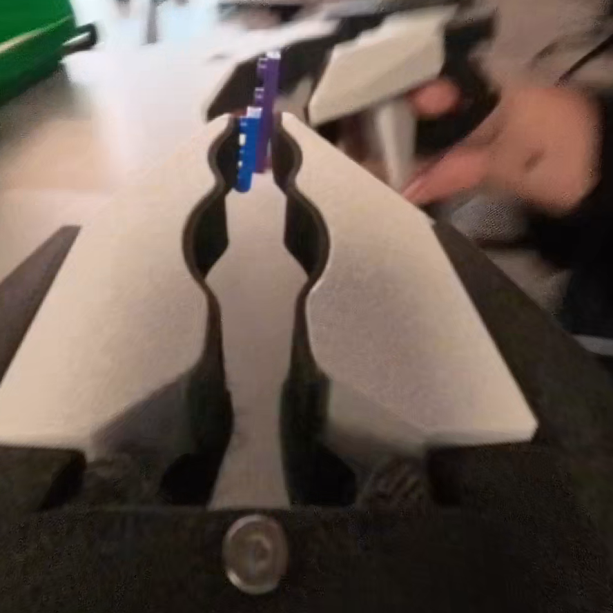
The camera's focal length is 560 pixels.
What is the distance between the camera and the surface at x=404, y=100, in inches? Estimated at 7.5 in.
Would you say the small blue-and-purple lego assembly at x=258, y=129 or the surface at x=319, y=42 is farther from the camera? The surface at x=319, y=42 is more distant.
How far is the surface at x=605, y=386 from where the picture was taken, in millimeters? Roughly 77 mm.
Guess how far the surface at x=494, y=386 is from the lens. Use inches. Around 3.0 in.
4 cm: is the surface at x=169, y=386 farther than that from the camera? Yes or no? Yes.
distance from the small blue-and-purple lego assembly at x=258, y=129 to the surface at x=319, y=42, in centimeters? Around 9.7 cm, point to point.
